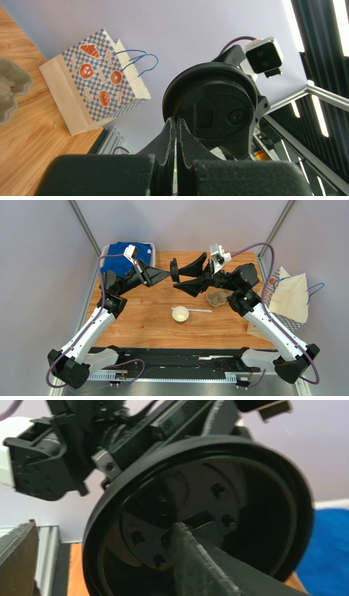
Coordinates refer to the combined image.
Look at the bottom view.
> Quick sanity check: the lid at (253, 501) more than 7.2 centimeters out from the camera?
Yes
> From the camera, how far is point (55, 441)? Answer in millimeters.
About 345 millimeters from the camera.
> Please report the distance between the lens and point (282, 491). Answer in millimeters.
It's about 150 millimeters away.
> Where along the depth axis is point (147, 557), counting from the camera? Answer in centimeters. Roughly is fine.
16 centimeters, roughly.
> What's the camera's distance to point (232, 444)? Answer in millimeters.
141 millimeters.
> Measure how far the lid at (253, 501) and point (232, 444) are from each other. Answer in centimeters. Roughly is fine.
About 3 centimeters.
